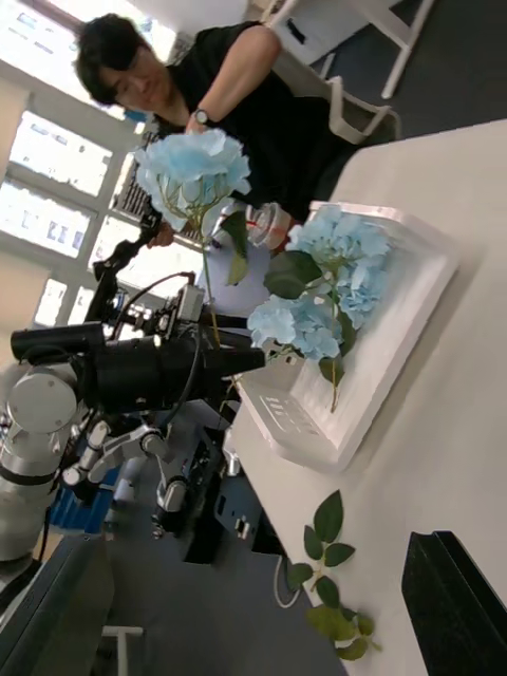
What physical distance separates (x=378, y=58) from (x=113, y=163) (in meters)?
2.797

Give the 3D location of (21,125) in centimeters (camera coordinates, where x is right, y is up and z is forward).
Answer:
(-216.1, 204.9, 392.0)

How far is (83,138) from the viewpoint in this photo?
4.096 meters

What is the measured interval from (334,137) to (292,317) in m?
0.715

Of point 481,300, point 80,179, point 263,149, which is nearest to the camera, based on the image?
point 481,300

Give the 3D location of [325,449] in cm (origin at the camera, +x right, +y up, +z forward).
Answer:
(11.8, -16.7, 62.9)

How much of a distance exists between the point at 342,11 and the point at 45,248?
3403 millimetres

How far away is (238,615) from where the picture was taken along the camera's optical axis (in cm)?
203.0

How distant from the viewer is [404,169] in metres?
0.722

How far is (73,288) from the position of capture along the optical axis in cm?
451.1

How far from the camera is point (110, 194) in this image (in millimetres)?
4328

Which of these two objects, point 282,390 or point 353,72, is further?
point 353,72

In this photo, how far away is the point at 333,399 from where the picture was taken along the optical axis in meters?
0.687

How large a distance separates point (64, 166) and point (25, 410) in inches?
175.06

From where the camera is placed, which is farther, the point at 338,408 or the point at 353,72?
the point at 353,72

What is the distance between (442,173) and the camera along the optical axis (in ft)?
2.086

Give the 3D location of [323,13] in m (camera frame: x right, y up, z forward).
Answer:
(0.503, 2.173, 2.730)

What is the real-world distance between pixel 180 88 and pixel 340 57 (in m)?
2.458

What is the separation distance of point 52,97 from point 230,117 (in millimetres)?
3768

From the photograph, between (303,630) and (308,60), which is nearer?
(303,630)

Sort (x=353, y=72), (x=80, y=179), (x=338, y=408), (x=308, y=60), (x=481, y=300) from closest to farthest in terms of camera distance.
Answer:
1. (x=481, y=300)
2. (x=338, y=408)
3. (x=353, y=72)
4. (x=308, y=60)
5. (x=80, y=179)

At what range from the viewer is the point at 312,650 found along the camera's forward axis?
1.552 meters

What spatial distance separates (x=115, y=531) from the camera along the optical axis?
4.478 m
